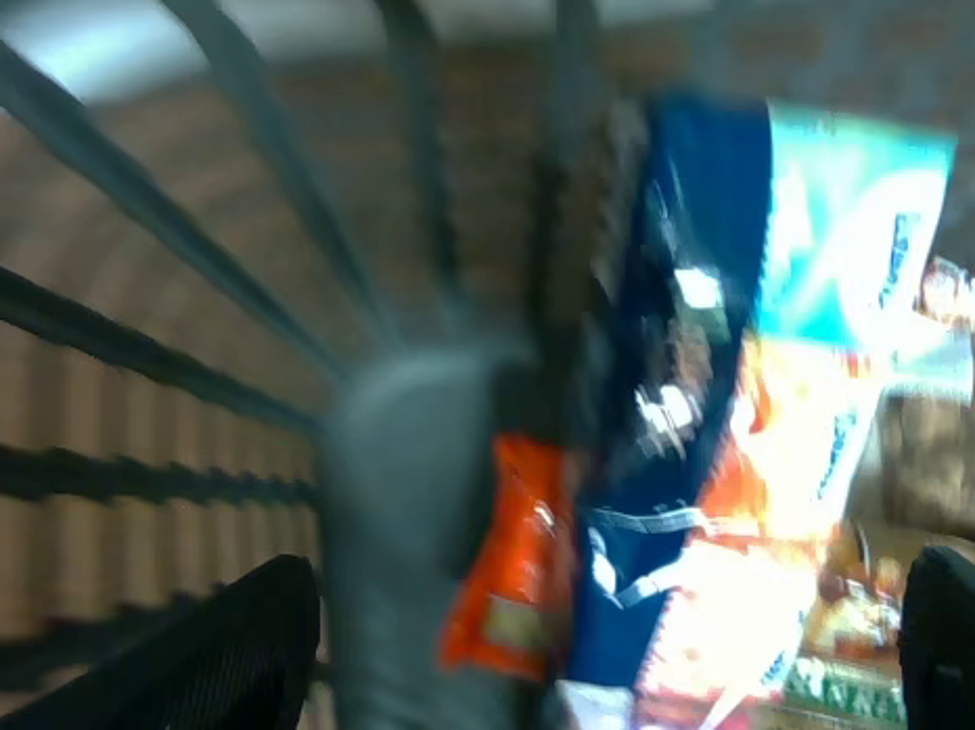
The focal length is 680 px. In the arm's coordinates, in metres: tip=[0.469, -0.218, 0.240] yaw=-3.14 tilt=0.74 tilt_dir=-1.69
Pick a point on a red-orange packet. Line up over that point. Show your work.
Red-orange packet: at (511, 605)
Going straight down, the gripper lands at: (507, 563)
Error right in the image ~ 0.002 m
Error up in the image ~ -0.015 m
Image right, in the arm's axes = (cos(yaw), sin(yaw)) = (cos(-3.14), sin(-3.14)) = (-1.000, -0.002)
Image up, in the arm's axes = (-sin(yaw), cos(yaw)) = (0.002, -1.000)
Move = error right * image right + error up * image up = 0.002 * (-1.000, -0.002) + (-0.015) * (0.002, -1.000) = (-0.002, 0.015) m
New position = tip + move = (0.469, -0.218) + (-0.002, 0.015) = (0.467, -0.203) m
Length of the move = sqrt((-0.002)**2 + 0.015**2) = 0.015 m
Lined up already (within 0.02 m)? 0.015 < 0.02, so yes
